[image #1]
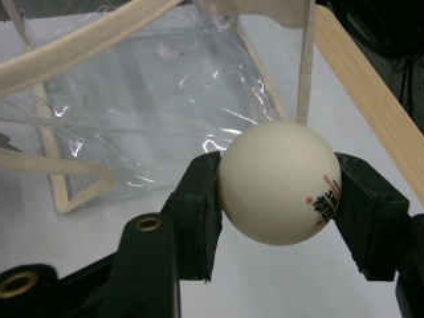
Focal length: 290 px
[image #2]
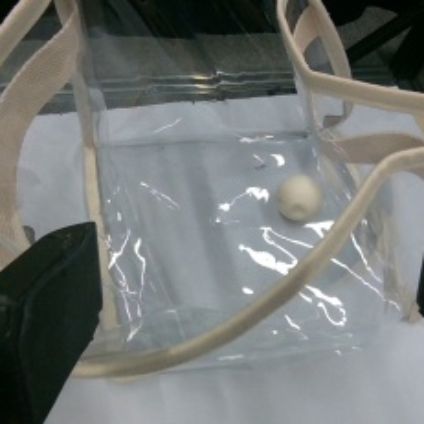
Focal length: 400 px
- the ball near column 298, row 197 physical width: 4.4 centimeters
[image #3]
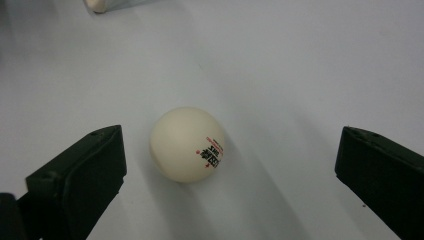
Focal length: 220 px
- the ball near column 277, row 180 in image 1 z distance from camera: 7.9 centimeters
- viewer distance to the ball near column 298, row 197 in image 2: 37.0 centimeters
